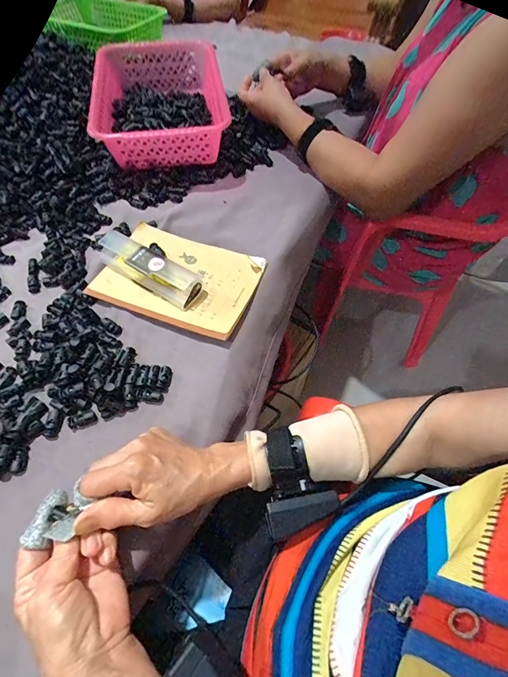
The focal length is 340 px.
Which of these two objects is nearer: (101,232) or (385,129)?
(101,232)

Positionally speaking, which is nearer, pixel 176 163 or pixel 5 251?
pixel 5 251

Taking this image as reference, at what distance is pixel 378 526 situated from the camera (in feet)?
0.896

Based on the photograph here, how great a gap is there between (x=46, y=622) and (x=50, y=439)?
168 mm

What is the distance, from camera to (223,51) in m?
1.022

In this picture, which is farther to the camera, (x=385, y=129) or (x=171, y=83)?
(x=171, y=83)

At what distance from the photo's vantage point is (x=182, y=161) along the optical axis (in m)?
0.559

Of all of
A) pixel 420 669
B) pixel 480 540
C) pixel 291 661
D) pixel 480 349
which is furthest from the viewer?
pixel 480 349

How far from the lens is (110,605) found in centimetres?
25.6

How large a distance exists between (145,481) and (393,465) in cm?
22.6

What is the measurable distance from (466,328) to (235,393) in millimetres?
1167

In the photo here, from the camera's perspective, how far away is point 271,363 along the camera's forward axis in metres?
0.478

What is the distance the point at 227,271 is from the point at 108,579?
0.359m

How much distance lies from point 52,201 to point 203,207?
0.775 feet

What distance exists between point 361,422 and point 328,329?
24.90 inches

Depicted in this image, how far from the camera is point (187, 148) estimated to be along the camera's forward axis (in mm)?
537

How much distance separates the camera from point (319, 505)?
30.8 cm

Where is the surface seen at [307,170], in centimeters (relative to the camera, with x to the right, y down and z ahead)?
(9.5, -29.8, 59.8)

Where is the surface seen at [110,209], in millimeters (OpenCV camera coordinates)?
(-229, -205, 537)

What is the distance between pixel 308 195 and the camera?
1.849ft

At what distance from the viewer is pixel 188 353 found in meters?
0.415

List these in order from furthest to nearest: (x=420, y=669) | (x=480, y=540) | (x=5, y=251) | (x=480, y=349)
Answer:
(x=480, y=349) > (x=5, y=251) > (x=480, y=540) > (x=420, y=669)

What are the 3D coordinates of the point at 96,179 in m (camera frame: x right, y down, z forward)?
(-0.255, -0.258, 0.544)
